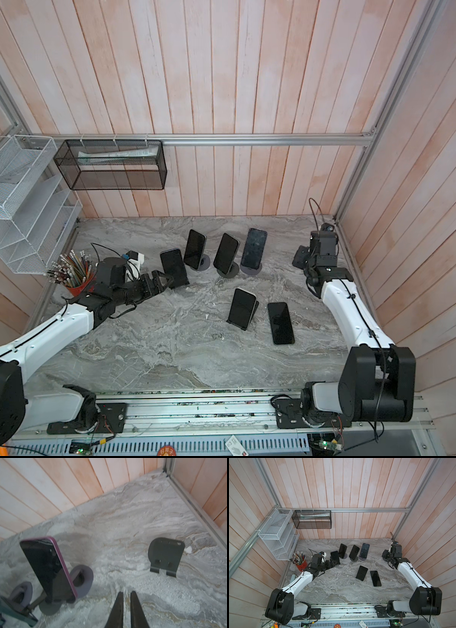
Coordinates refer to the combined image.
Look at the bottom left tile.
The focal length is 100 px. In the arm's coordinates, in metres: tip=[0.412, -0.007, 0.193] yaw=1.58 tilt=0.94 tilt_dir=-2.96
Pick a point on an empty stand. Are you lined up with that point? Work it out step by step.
Empty stand: at (164, 554)
Where the gripper would land if lowered straight down: (142, 593)
Gap right in the image ≈ 0.059 m
Gap up in the image ≈ 0.069 m
Image right, in the arm's axes = (cos(yaw), sin(yaw)) = (cos(1.58), sin(1.58)) = (-0.009, 1.000)
Image up, in the arm's axes = (-sin(yaw), cos(yaw)) = (-1.000, -0.009)
Move = gap right × image right + gap up × image up = 0.059 × (-0.009, 1.000) + 0.069 × (-1.000, -0.009) = (-0.070, 0.058) m
New position = tip + move = (0.412, -0.007) + (-0.070, 0.058) = (0.342, 0.051) m
Distance to move = √((-0.070)² + 0.058²) = 0.091 m
Lined up (within 0.02 m)? 0.091 ≥ 0.02, so no
